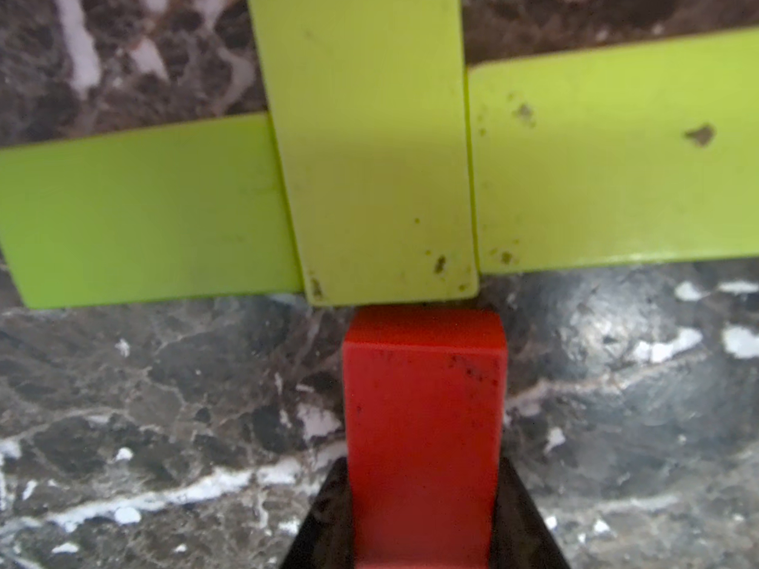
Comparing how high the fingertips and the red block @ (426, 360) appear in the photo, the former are lower.
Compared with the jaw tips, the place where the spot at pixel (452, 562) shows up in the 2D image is lower.
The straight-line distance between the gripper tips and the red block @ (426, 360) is 4.0 cm.
